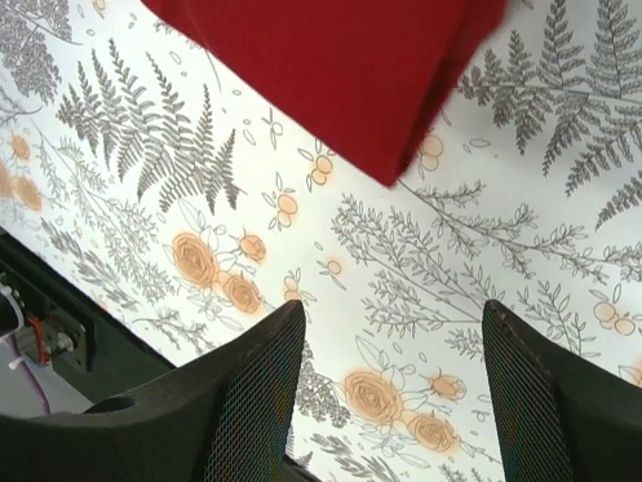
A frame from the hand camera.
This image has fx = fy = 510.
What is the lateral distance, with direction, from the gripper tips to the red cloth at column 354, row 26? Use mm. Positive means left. 17
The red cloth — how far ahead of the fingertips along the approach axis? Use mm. 122
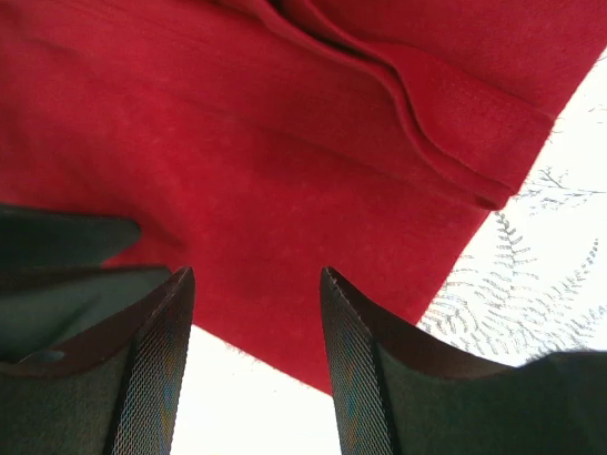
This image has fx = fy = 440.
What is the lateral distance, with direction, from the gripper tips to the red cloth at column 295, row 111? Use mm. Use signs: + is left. -15
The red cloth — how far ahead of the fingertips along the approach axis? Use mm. 59
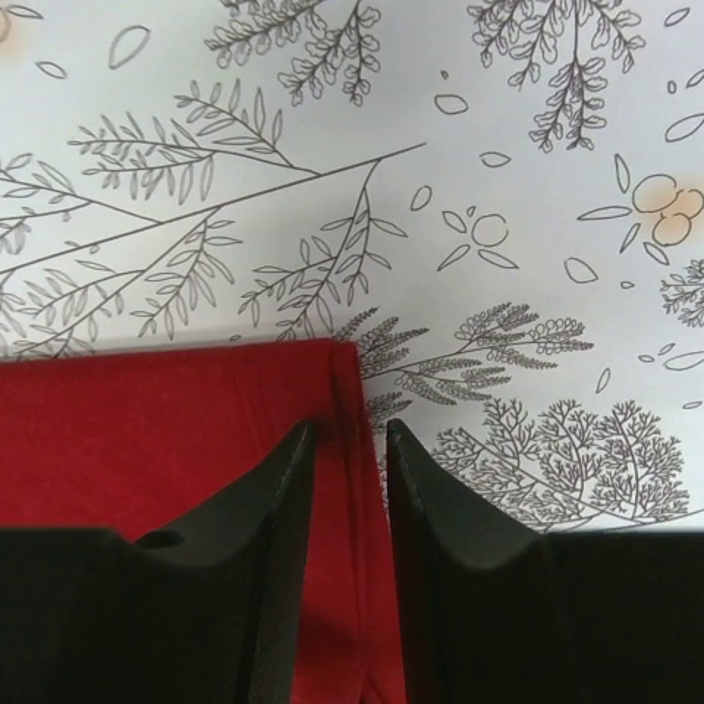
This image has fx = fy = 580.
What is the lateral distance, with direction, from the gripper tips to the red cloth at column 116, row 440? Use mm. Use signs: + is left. 67
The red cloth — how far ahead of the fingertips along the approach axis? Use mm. 6
